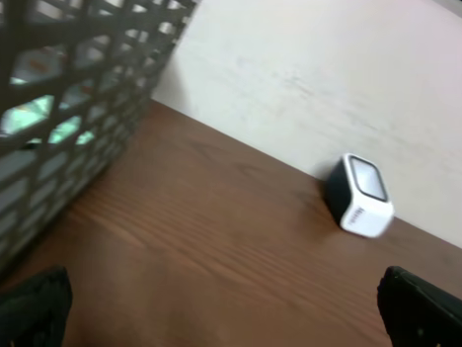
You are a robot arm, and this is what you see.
**The white barcode scanner at 354,192: how wide? A rough figure will do.**
0.10 meters, roughly.

**Could you estimate how far the white barcode scanner at 354,192 is from the camera? A rough figure will do.**
I'd say 0.50 meters.

**What length does the white barcode scanner at 354,192 have? A rough figure will do.**
About 0.14 meters.

